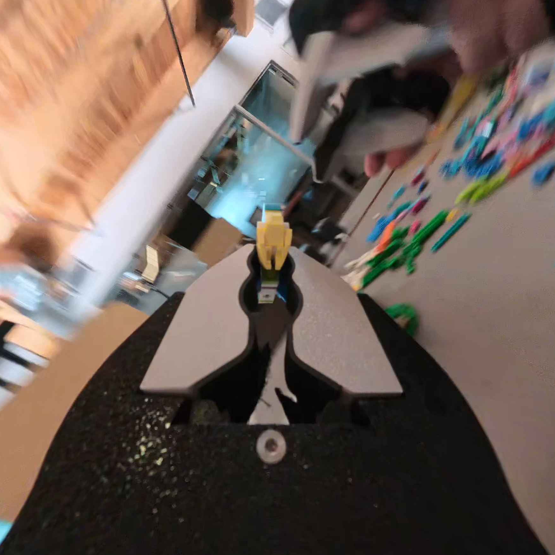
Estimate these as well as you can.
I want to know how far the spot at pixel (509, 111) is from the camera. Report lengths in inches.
12.3 in.
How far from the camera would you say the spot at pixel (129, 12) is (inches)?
95.6 in.
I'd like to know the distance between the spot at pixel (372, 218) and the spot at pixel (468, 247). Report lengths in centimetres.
30.2 cm.
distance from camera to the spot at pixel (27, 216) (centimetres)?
261.2 cm.
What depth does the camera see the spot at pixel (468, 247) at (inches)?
9.4 in.
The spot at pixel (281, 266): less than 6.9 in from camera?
Yes.
